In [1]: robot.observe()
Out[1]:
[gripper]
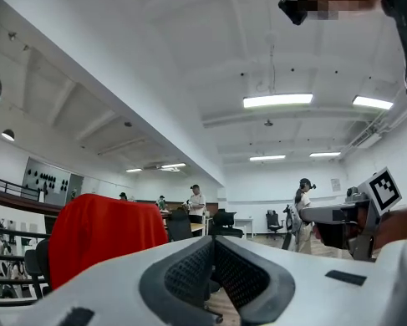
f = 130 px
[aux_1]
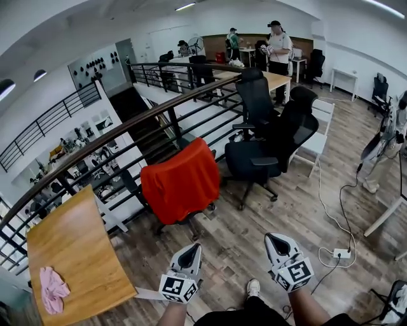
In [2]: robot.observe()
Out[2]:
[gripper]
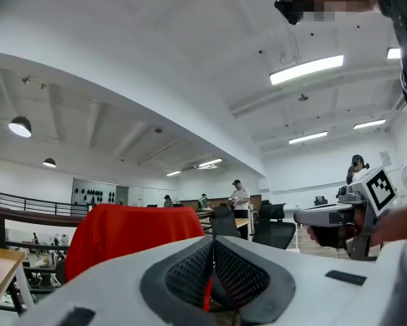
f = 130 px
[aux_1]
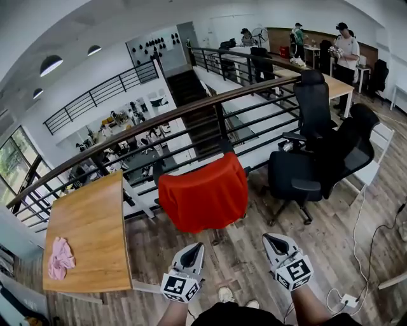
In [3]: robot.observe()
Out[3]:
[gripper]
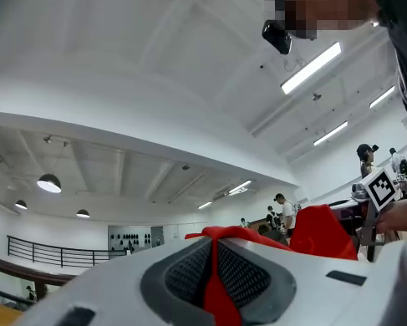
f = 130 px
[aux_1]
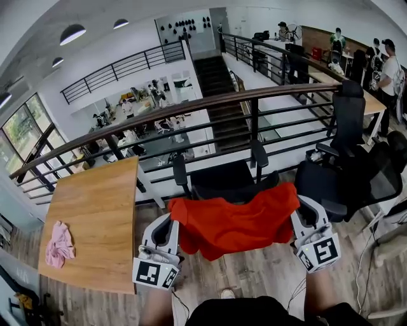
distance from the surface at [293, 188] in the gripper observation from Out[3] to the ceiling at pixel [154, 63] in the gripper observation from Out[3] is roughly 18.9 ft
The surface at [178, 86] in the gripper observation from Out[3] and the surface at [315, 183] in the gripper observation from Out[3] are 17.9 ft apart.
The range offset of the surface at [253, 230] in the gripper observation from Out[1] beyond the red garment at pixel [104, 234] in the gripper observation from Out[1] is 14.3 ft.
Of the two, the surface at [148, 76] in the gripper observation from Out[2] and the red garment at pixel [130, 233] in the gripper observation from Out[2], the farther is the surface at [148, 76] in the gripper observation from Out[2].
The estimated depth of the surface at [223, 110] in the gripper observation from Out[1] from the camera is 11.2 ft.
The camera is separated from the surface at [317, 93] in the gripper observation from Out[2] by 7.7 ft.
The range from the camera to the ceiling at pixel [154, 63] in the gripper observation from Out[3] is 6.2 ft.
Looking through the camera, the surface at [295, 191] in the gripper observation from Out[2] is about 13.7 ft away.
